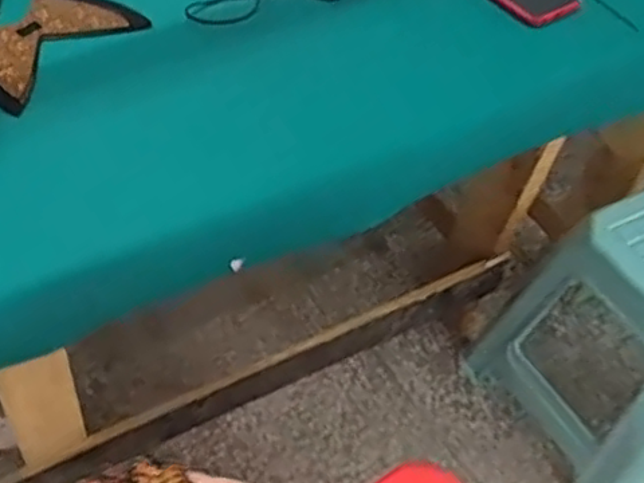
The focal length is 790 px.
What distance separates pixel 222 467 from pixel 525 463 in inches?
19.47

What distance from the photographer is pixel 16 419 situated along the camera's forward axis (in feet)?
3.128

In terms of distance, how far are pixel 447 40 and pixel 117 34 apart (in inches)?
18.23

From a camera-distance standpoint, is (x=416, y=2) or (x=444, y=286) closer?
(x=416, y=2)

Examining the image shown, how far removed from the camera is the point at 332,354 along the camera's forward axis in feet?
4.357

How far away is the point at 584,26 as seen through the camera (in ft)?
3.324

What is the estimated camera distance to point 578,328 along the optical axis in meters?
1.602

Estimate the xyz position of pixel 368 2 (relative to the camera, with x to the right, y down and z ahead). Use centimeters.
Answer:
(5.5, -30.4, 102.1)

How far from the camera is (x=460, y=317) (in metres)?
1.551

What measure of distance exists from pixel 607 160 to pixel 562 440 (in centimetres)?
44.4

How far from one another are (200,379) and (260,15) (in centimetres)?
75.4

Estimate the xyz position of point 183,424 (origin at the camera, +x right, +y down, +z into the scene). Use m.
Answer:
(-0.211, 0.273, 1.198)

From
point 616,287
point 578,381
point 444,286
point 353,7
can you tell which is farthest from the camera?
point 578,381

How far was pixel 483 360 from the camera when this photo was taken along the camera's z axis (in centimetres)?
150.8

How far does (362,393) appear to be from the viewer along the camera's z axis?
147.6cm

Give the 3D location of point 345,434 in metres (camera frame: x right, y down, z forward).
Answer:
(0.029, 0.322, 1.419)

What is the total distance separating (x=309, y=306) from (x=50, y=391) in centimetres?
67.6

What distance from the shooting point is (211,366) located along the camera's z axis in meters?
1.486

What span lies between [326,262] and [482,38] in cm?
62.6

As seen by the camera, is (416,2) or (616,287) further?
(616,287)

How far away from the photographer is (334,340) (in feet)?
4.373

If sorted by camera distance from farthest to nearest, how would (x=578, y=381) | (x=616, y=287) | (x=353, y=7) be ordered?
1. (x=578, y=381)
2. (x=616, y=287)
3. (x=353, y=7)
